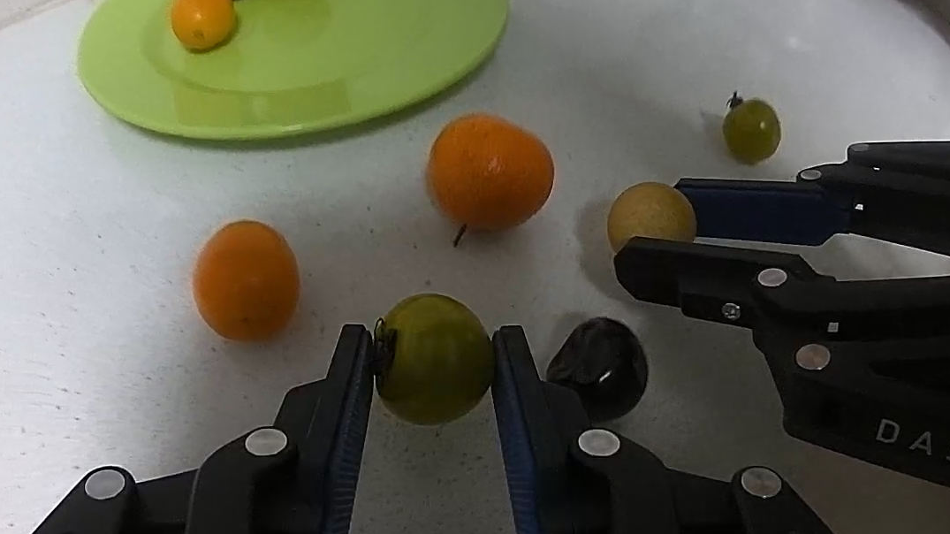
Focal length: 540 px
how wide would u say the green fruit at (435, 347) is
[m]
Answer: 0.024 metres
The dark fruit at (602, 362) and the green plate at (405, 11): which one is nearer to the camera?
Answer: the dark fruit
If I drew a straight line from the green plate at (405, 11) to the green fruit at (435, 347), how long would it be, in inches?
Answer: 7.9 inches
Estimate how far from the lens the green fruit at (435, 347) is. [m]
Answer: 0.110 metres
